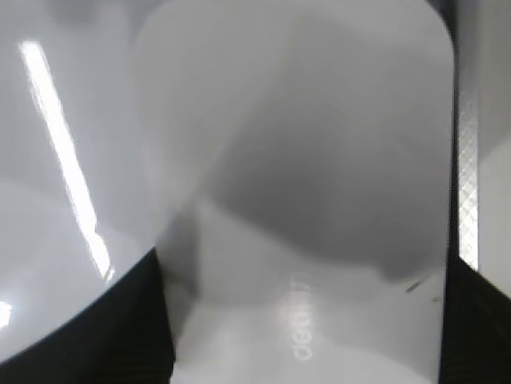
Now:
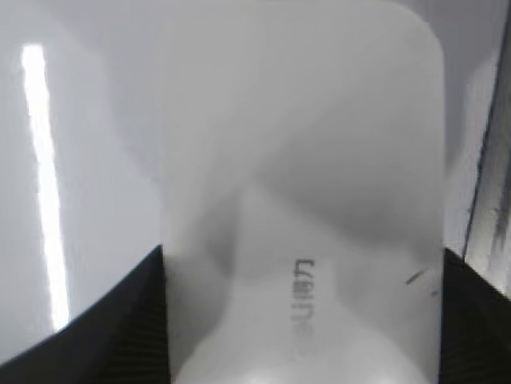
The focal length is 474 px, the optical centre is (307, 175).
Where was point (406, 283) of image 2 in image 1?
moved
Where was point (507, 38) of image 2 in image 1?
out of view
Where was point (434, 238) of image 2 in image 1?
moved
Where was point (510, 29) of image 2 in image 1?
out of view
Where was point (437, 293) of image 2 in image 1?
on the gripper
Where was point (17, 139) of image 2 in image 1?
out of view
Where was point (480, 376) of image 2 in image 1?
on the gripper
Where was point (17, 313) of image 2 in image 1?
out of view
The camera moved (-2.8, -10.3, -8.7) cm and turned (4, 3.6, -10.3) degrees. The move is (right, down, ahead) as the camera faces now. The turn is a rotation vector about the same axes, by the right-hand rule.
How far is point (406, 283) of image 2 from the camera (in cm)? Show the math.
Same point in image 1: it moved, so can't triangulate
Depth by eye ≈ 10.4 cm
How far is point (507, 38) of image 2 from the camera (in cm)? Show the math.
Same point in image 1: out of view, so can't triangulate
Depth by eye ≈ 16.4 cm
